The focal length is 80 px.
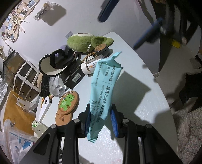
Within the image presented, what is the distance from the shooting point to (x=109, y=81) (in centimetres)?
9.0

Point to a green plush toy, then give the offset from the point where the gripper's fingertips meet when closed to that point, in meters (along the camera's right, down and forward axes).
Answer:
(87, 42), offset (-0.058, -0.229, 0.169)

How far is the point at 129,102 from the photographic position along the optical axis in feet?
0.511

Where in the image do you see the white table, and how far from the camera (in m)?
(145, 98), 0.142 m

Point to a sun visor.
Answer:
(56, 63)

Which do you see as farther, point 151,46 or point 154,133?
point 151,46

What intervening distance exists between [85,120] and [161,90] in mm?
160

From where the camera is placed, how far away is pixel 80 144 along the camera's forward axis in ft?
0.498

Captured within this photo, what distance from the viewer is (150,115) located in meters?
0.119

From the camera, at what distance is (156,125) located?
0.102 meters

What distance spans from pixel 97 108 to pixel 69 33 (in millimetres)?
517

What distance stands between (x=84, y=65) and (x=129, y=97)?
0.553 feet

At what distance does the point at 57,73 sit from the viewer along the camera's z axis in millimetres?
241

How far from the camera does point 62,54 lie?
377 millimetres

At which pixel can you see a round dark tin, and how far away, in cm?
(101, 49), 24.8 cm

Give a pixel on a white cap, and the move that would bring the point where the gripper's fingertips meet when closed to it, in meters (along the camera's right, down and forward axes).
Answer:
(84,68), offset (-0.050, -0.091, 0.112)

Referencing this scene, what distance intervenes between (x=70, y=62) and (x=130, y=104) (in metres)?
0.274

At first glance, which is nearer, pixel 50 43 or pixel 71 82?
pixel 71 82

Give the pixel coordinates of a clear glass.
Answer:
(56, 87)

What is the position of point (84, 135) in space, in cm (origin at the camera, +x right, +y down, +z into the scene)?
(-1.6, 4.8, 6.2)

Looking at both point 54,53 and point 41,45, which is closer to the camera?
point 54,53

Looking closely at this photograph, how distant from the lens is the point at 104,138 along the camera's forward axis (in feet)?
0.453

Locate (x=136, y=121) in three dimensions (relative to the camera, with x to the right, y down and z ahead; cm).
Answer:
(7.0, 6.7, 12.8)
